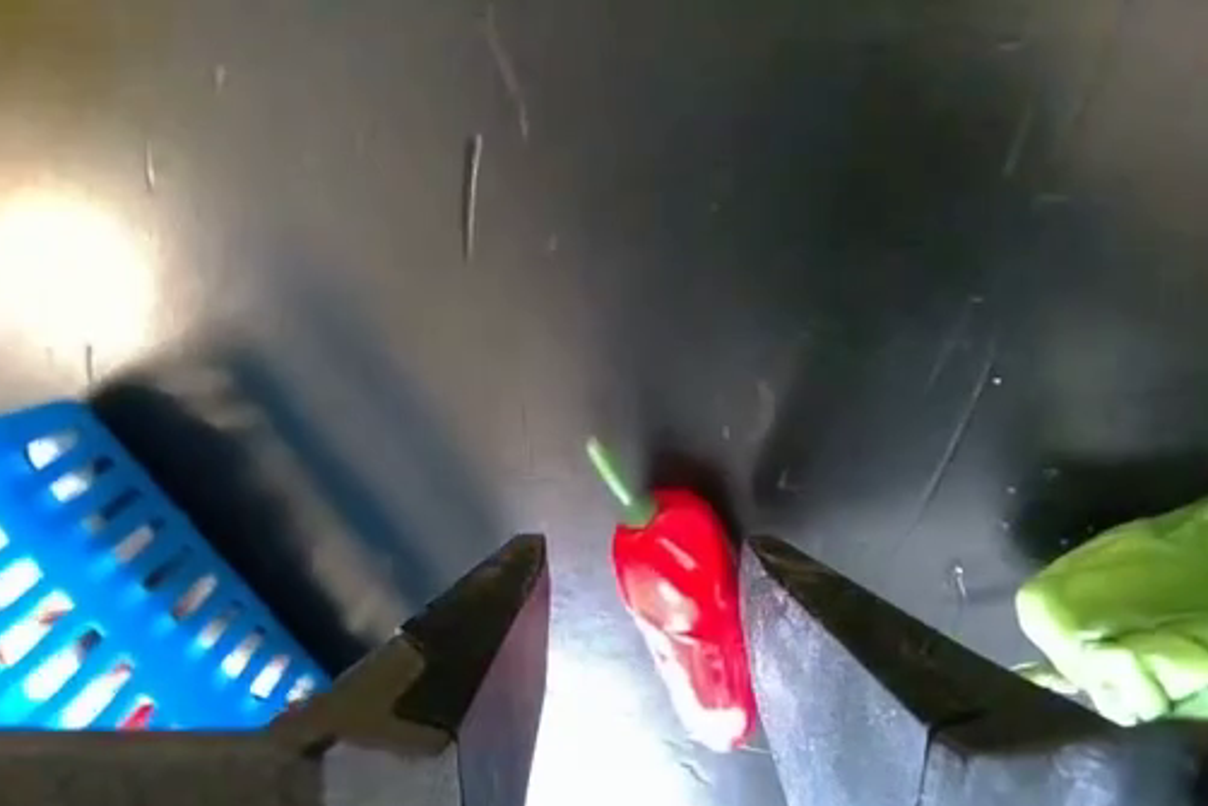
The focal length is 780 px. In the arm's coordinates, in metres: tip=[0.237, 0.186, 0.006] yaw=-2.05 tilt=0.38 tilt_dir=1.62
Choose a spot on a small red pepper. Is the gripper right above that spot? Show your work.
Small red pepper: at (687, 612)
Where the gripper would land: (654, 575)
Error right in the picture ≈ 0.005 m
Error up in the picture ≈ -0.004 m
Picture right, in the arm's axes = (cos(yaw), sin(yaw)) = (cos(-2.05), sin(-2.05)) = (-0.461, -0.887)
Picture up, in the arm's axes = (-sin(yaw), cos(yaw)) = (0.887, -0.461)
Move = error right × picture right + error up × picture up = 0.005 × (-0.461, -0.887) + (-0.004) × (0.887, -0.461) = (-0.006, -0.003) m
New position = tip + move = (0.237, 0.186) + (-0.006, -0.003) = (0.231, 0.183) m
Length of the move = √((-0.006)² + (-0.003)²) = 0.007 m
Lined up (within 0.02 m)? 0.007 < 0.02, so yes
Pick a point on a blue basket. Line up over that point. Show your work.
Blue basket: at (13, 590)
Where the gripper would land: (654, 575)
Error right in the picture ≈ -0.096 m
Error up in the picture ≈ -0.010 m
Picture right, in the arm's axes = (cos(yaw), sin(yaw)) = (cos(-2.05), sin(-2.05)) = (-0.461, -0.887)
Picture up, in the arm's axes = (-sin(yaw), cos(yaw)) = (0.887, -0.461)
Move = error right × picture right + error up × picture up = -0.096 × (-0.461, -0.887) + (-0.010) × (0.887, -0.461) = (0.035, 0.090) m
New position = tip + move = (0.237, 0.186) + (0.035, 0.090) = (0.272, 0.276) m
Length of the move = √(0.035² + 0.090²) = 0.097 m
Lined up before the move (within 0.02 m)? 0.097 ≥ 0.02, so no
